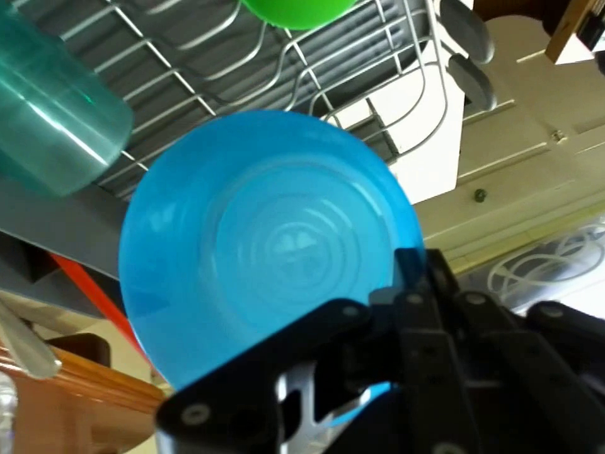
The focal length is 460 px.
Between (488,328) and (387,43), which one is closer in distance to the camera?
(488,328)

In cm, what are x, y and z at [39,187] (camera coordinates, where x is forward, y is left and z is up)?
(32.9, 18.0, 2.7)

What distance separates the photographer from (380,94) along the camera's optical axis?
1.467 feet

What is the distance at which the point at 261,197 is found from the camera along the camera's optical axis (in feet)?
0.61

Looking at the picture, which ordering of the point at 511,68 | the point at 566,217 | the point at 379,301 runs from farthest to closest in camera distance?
1. the point at 511,68
2. the point at 566,217
3. the point at 379,301

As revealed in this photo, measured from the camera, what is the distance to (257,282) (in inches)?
7.56

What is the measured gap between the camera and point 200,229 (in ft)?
0.62

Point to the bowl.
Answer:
(277, 240)

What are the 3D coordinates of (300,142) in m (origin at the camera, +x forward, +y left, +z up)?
(0.181, 0.000, 0.033)

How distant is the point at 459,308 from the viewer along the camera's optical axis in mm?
121

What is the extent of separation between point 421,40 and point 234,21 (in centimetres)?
16.0

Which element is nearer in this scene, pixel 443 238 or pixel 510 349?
pixel 510 349

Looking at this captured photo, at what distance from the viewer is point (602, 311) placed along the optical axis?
1054 millimetres

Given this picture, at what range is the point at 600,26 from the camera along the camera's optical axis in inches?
22.52

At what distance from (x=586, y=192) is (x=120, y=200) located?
101.0 centimetres

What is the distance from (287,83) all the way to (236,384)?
0.36m

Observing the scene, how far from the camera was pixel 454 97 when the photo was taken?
53.8cm

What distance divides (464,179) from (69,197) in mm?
946
